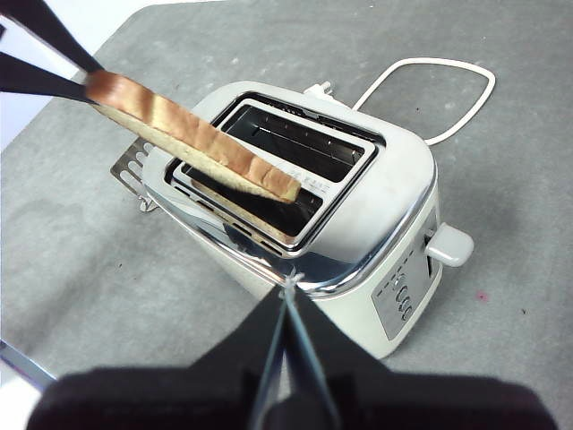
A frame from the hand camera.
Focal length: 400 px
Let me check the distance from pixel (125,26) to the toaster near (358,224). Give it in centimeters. 99.1
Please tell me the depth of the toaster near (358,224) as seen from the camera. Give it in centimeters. 26.8
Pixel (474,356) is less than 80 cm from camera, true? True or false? True.
